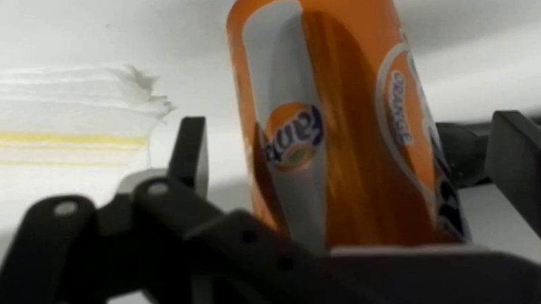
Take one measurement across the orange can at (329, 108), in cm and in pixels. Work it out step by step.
Physical span ≈ 5.3 cm
Opposite edges: (241, 122), (423, 95)
Span in pixels = √((423 − 241)² + (122 − 95)²) = 184 px
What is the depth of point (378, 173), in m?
0.129
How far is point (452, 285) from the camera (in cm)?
8.6
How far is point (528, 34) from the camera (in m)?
0.226
